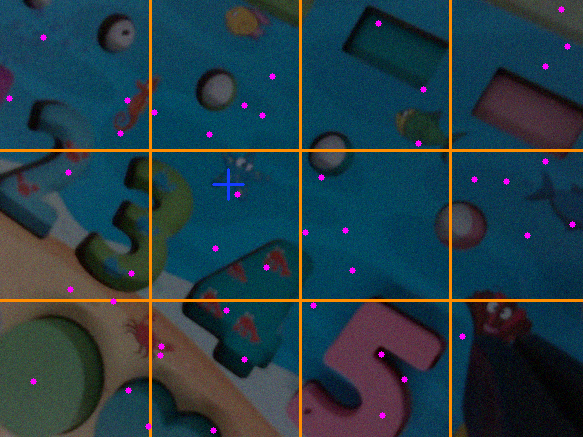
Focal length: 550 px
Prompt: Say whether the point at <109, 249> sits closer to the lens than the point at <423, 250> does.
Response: no

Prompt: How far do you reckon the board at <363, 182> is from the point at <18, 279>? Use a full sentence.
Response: distance from the board at <363, 182> to the point at <18, 279> is roughly 108 mm

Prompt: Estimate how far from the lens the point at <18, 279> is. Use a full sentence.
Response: From where the picture was taken, the point at <18, 279> is about 169 mm away.

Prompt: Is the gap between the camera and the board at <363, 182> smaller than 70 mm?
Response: no

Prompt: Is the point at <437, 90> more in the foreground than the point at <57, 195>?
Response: yes

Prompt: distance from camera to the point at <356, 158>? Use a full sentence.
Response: The z-distance from the camera to the point at <356, 158> is 149 mm.

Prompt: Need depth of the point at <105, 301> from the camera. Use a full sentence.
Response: The range from the camera to the point at <105, 301> is 161 mm.

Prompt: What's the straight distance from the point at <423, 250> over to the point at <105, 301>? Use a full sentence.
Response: Going straight from the point at <423, 250> to the point at <105, 301> covers 91 mm.

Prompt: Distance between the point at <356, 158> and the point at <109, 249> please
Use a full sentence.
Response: The actual distance between the point at <356, 158> and the point at <109, 249> is close to 77 mm.

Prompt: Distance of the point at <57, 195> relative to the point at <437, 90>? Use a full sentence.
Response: The distance separating the point at <437, 90> and the point at <57, 195> is roughly 116 mm.

